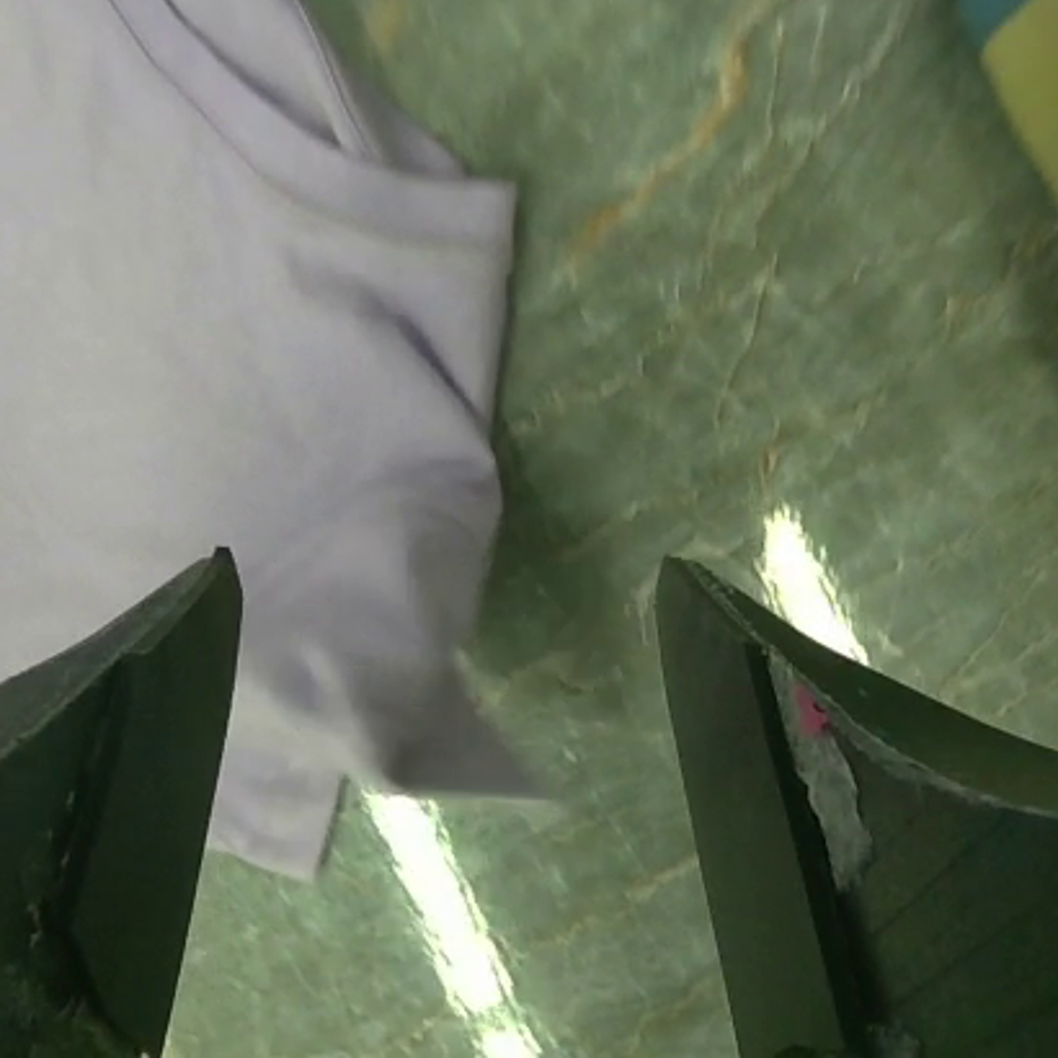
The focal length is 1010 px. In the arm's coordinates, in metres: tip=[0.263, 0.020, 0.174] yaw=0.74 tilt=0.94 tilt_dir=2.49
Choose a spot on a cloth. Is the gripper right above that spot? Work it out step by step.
Cloth: pixel (55, 285)
Going straight down, the gripper lands at: (579, 535)
Gap right in the picture ≈ -0.182 m
Gap up in the picture ≈ 0.086 m
Picture right, in the arm's axes = (cos(yaw), sin(yaw)) = (cos(0.74), sin(0.74)) = (0.738, 0.674)
Picture up, in the arm's axes = (-sin(yaw), cos(yaw)) = (-0.674, 0.738)
Move = gap right × picture right + gap up × picture up = -0.182 × (0.738, 0.674) + 0.086 × (-0.674, 0.738) = (-0.192, -0.059) m
Goal = tip + move = (0.263, 0.020) + (-0.192, -0.059) = (0.071, -0.039) m
Distance to move = √((-0.192)² + (-0.059)²) = 0.201 m
Lined up (within 0.02 m)? 0.201 ≥ 0.02, so no
